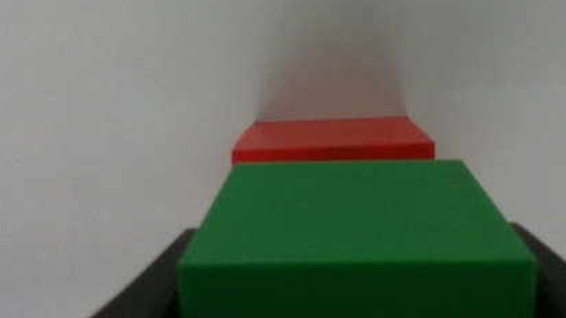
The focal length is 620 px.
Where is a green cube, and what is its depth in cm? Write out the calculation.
Pixel: (357, 251)
Endpoints: (179, 267), (535, 267)
Apparent span = 535 − 179 = 356 px
True span ≈ 5.3 cm
Distance = focal length × true span / apparent span = 620 × 5.3 / 356 = 9.2 cm
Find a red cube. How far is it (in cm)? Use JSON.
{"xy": [332, 138], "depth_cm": 16.4}
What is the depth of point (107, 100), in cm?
19.0
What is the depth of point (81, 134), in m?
0.19
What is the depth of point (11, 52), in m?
0.19
